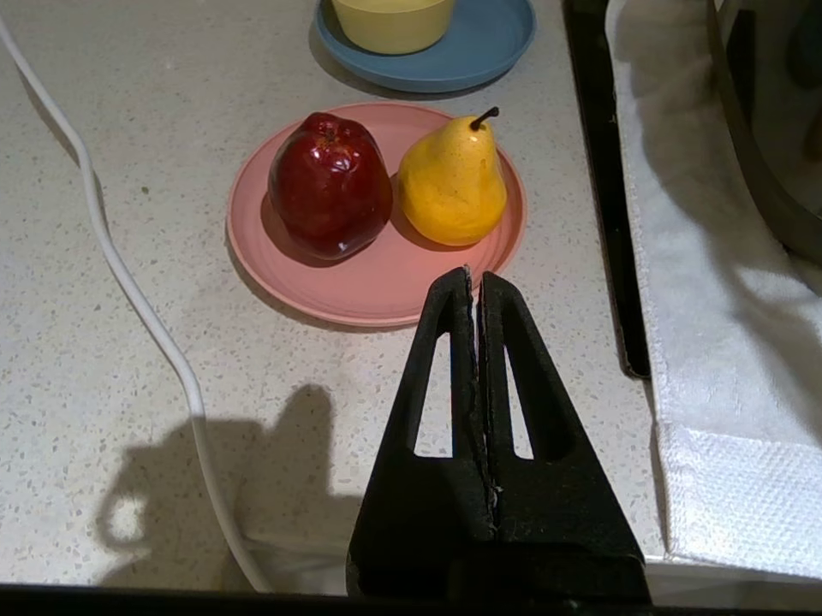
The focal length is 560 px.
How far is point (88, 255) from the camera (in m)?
0.347
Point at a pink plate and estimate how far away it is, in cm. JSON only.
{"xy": [377, 282], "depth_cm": 33.8}
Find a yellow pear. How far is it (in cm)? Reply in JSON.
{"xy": [454, 181], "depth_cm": 31.6}
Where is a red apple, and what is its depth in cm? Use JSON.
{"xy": [329, 183], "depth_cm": 28.9}
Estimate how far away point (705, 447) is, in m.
0.289
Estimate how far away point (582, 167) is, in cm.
39.9
